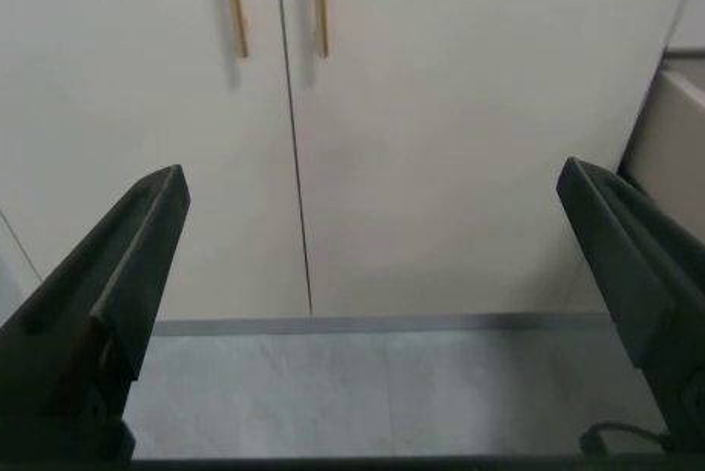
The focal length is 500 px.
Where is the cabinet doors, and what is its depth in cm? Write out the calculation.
Position in the image: (432, 88)
Opposite edges: (295, 117), (635, 117)
Size in pixels = 635 − 295 = 340 px
Real size ≈ 40.2 cm
Depth = focal length × real size ÷ size in pixels = 500 × 40.2 ÷ 340 = 59.1 cm
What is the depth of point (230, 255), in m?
0.722
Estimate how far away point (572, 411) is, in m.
0.793
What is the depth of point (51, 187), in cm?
63.8
